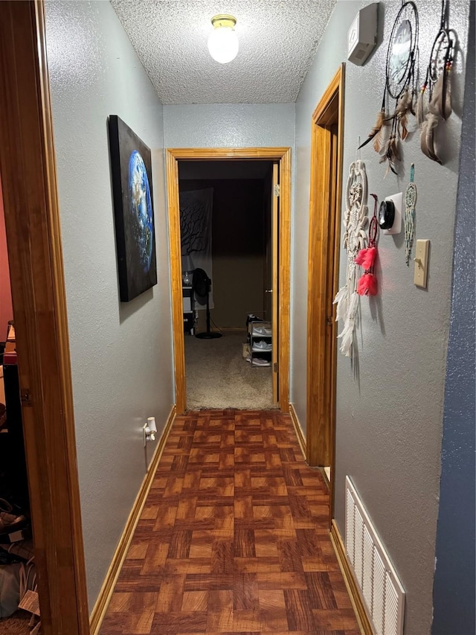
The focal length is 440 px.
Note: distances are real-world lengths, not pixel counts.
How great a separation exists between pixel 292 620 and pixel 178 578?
50cm

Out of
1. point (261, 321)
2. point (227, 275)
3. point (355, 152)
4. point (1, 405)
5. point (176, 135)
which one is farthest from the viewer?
point (227, 275)

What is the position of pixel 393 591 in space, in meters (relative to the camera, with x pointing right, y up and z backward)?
(0.43, -0.75, -1.19)

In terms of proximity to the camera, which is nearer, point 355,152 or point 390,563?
point 390,563

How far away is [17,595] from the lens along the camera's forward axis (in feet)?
5.33

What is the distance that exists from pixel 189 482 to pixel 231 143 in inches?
94.2

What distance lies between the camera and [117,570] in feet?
5.93

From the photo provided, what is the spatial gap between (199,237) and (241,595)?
16.9 ft

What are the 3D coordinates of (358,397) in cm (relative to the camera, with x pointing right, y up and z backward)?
(44, -30, -161)

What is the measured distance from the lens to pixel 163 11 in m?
1.97

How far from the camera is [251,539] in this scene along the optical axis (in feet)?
6.70

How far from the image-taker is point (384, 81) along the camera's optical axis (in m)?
1.29

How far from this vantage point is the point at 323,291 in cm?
259

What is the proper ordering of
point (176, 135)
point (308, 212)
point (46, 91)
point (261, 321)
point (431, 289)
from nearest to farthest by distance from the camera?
point (431, 289) → point (46, 91) → point (308, 212) → point (176, 135) → point (261, 321)

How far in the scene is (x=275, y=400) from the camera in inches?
146

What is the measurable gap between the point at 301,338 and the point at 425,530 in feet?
6.68

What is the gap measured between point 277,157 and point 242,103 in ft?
1.53

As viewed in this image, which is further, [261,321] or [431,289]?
[261,321]

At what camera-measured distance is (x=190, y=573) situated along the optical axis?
6.02 feet

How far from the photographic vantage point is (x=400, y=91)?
115 cm

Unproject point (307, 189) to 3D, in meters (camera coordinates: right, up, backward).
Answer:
(0.44, 0.80, -2.72)

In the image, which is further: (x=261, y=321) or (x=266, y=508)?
(x=261, y=321)

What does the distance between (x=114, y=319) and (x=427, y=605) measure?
145 centimetres
